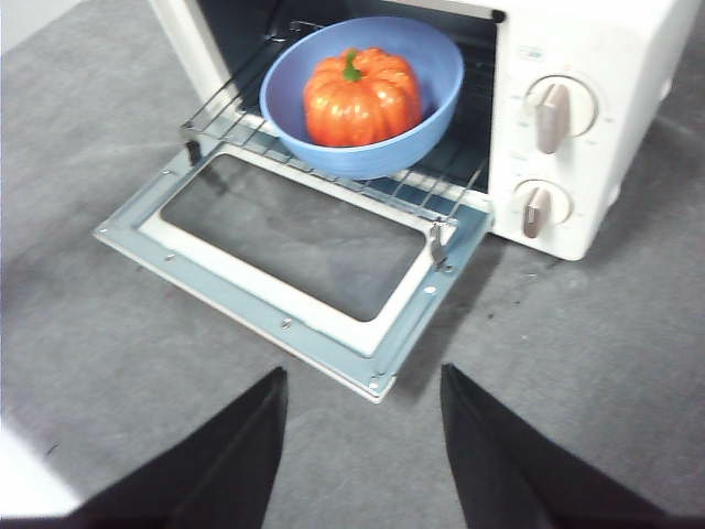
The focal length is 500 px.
fingertip-nearest of the orange pumpkin, the blue bowl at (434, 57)	orange pumpkin
fingertips → the green stem (millimetres)	248
